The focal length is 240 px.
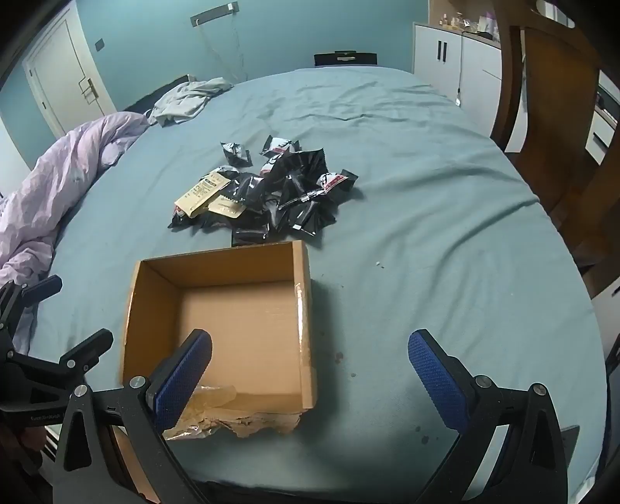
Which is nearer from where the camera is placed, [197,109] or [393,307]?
[393,307]

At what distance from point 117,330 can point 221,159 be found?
347mm

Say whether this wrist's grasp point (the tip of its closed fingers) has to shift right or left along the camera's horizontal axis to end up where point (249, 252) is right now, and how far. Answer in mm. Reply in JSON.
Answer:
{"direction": "left", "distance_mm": 55}

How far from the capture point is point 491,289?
22.0cm

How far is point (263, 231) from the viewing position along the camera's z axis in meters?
0.273

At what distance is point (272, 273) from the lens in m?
0.241

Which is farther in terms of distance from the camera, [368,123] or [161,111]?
[161,111]

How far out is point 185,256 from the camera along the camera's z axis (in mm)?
207

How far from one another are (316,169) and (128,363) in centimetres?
32.1

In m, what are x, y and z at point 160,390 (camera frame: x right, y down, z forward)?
(-0.051, 0.043, 0.061)

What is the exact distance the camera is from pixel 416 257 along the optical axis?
0.254 meters

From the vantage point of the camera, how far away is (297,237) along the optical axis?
29.0cm

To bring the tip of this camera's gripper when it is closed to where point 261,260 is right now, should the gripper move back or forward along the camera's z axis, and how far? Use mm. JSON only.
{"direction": "forward", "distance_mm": 89}

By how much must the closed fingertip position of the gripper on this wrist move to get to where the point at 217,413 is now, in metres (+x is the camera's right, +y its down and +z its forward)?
(-0.064, 0.066, 0.002)

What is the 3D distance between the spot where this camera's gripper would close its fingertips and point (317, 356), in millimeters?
105

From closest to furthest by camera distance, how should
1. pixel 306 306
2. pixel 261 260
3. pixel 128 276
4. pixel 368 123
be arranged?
pixel 306 306
pixel 261 260
pixel 128 276
pixel 368 123

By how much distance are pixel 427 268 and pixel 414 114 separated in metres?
0.400

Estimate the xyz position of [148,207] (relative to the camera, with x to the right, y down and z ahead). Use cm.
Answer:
(-30.7, -10.7, 36.8)

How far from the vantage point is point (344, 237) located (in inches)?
11.11

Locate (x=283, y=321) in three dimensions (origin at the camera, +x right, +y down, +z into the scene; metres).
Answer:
(-0.028, 0.060, 0.240)

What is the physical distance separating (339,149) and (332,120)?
118 millimetres

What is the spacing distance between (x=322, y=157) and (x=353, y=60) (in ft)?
4.881

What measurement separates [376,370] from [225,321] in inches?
6.51

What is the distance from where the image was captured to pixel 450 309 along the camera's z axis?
21.9 cm

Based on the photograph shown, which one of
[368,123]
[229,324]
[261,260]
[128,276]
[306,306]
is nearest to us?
[306,306]

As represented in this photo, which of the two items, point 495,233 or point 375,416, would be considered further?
point 495,233

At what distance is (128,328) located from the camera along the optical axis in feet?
0.568
